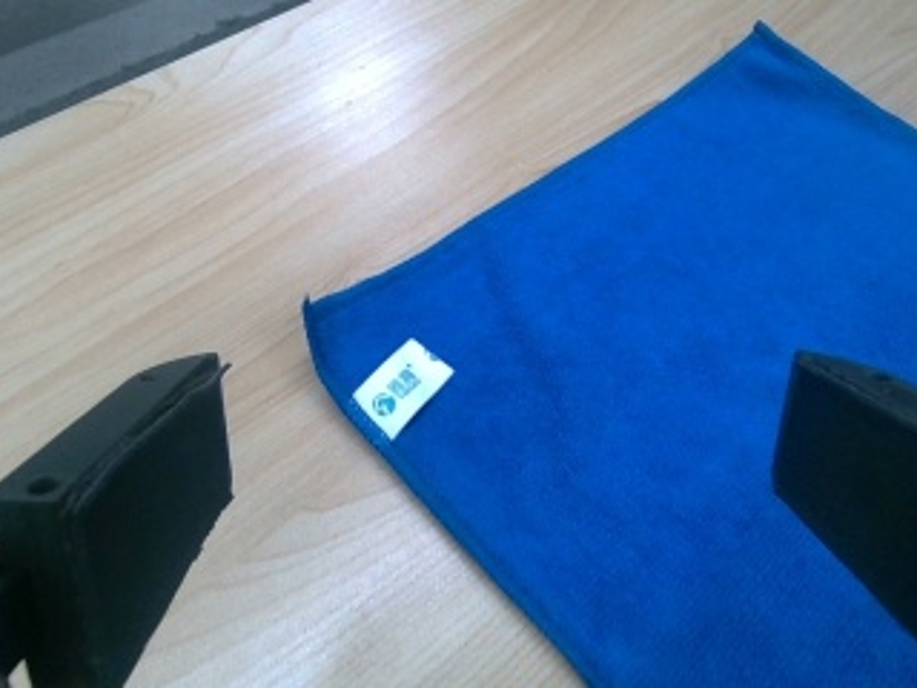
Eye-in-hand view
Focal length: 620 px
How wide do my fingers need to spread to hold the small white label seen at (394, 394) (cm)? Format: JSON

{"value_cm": 2.1}

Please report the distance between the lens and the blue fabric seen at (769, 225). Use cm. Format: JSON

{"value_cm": 26.8}

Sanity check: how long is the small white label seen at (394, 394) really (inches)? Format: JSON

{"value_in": 1.2}

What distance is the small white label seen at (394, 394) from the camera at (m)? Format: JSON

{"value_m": 0.219}

